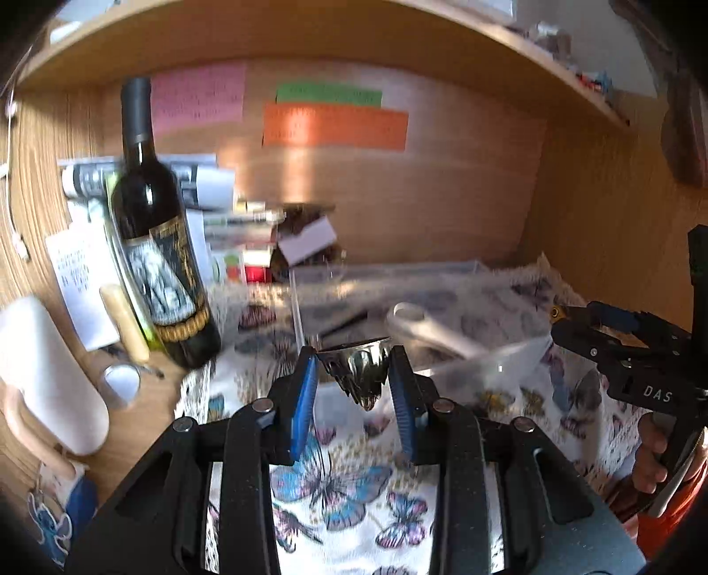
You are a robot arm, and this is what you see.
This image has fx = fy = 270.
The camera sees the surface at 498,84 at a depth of 280 mm.
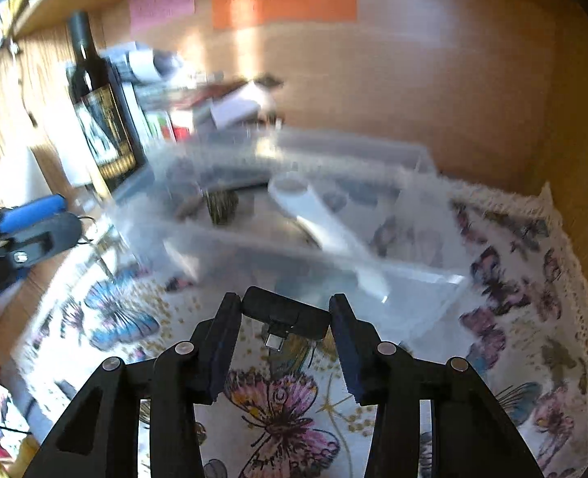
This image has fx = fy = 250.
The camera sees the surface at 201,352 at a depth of 74 mm.
